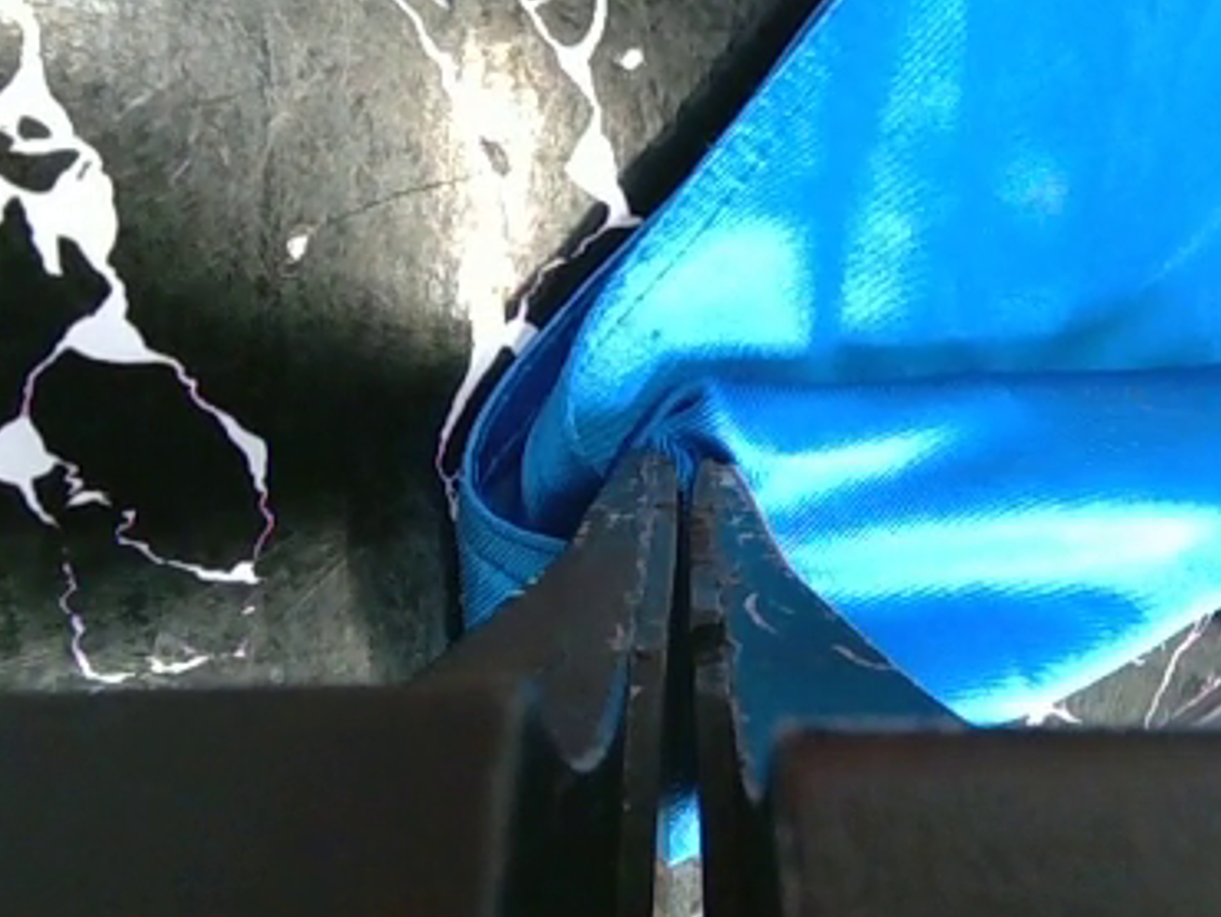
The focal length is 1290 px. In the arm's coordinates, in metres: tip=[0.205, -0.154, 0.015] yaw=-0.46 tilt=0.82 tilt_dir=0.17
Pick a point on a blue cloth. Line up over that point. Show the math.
Blue cloth: at (1057, 305)
Where the gripper would land: (691, 485)
Offset right in the image ≈ 0.075 m
Offset up in the image ≈ 0.002 m
Image right, in the arm's axes = (cos(yaw), sin(yaw)) = (cos(-0.46), sin(-0.46)) = (0.896, -0.444)
Image up, in the arm's axes = (-sin(yaw), cos(yaw)) = (0.444, 0.896)
Move = offset right * image right + offset up * image up = 0.075 * (0.896, -0.444) + 0.002 * (0.444, 0.896) = (0.068, -0.032) m
Target = tip + move = (0.205, -0.154) + (0.068, -0.032) = (0.273, -0.186) m
Length of the move = sqrt(0.068^2 + (-0.032)^2) = 0.075 m
Already lined up (within 0.02 m)? 0.075 >= 0.02, so no
